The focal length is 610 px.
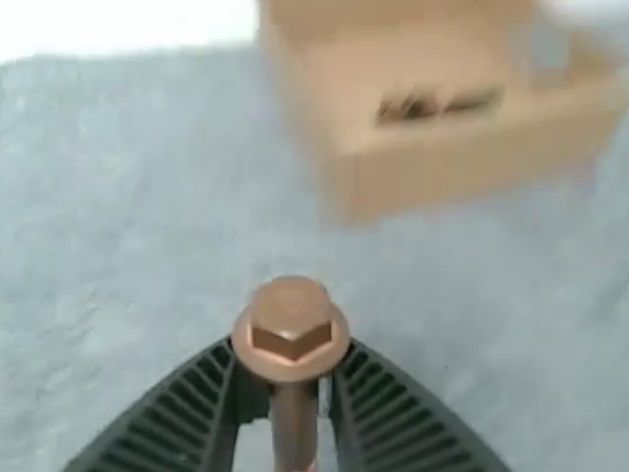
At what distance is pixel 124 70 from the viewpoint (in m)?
0.473

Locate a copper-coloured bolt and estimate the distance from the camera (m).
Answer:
(290, 379), 0.113 m

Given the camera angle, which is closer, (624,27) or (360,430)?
(360,430)

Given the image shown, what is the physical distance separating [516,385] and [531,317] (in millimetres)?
44

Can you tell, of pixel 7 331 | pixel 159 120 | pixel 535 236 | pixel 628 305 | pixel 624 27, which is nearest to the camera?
pixel 7 331

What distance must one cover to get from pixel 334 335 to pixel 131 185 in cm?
31.2

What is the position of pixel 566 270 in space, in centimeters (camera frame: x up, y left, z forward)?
(-2.1, -15.2, 36.9)

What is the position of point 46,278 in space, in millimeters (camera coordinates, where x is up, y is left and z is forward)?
(-25, 155, 352)

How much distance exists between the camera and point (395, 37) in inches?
19.78

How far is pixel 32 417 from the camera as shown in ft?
0.984

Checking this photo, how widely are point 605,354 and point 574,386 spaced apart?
0.096 feet

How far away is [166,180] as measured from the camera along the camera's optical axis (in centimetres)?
40.3

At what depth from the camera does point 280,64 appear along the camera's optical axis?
418mm

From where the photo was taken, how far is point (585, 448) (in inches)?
11.95

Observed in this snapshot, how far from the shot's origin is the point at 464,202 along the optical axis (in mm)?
399

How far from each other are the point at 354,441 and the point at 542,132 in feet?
1.040

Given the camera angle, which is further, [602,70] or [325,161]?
[602,70]

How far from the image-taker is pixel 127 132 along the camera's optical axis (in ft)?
1.411
